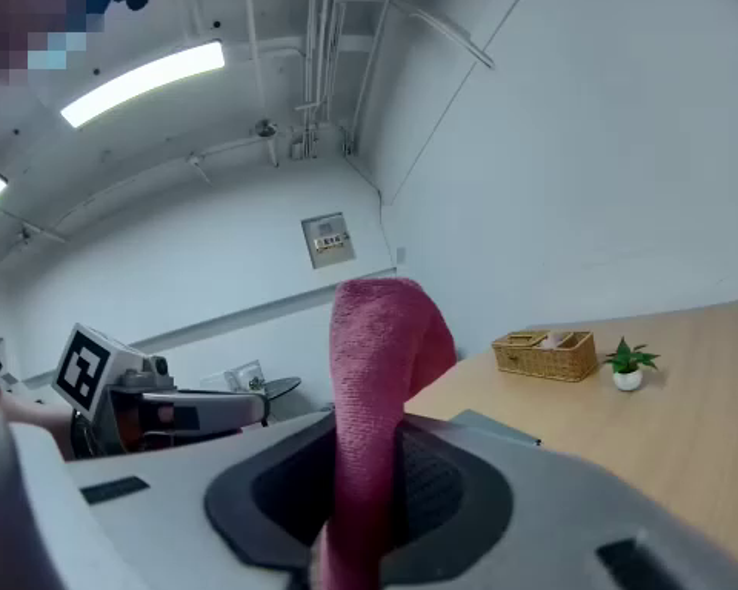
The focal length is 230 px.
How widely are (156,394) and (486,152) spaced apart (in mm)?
1591

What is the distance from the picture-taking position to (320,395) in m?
2.370

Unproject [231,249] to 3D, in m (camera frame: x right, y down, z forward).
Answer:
(-1.526, -0.510, 2.314)

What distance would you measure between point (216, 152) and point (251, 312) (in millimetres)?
1825

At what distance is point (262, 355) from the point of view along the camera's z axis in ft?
7.588

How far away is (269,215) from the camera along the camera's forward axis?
2467 millimetres

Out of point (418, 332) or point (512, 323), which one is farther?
point (512, 323)

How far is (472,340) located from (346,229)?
5.960 ft

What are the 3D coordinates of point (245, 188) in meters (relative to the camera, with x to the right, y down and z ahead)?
(-1.485, -1.299, 2.445)

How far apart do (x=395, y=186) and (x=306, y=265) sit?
1.278 m

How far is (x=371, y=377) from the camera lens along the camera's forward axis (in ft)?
0.301

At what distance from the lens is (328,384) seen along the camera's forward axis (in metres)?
2.410

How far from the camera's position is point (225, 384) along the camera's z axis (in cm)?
148.2

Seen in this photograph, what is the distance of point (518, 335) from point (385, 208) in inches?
91.44

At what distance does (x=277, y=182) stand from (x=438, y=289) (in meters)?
2.249

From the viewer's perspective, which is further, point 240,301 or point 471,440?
point 240,301

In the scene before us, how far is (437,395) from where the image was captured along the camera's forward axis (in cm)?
71.1

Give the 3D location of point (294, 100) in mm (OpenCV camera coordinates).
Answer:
(-751, -2011, 1907)

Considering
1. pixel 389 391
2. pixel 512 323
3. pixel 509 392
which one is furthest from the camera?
pixel 512 323

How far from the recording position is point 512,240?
1185 mm

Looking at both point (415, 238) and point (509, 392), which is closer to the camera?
point (509, 392)

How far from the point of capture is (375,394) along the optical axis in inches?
3.54

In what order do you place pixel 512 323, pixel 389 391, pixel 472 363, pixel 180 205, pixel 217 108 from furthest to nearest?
1. pixel 180 205
2. pixel 217 108
3. pixel 512 323
4. pixel 472 363
5. pixel 389 391
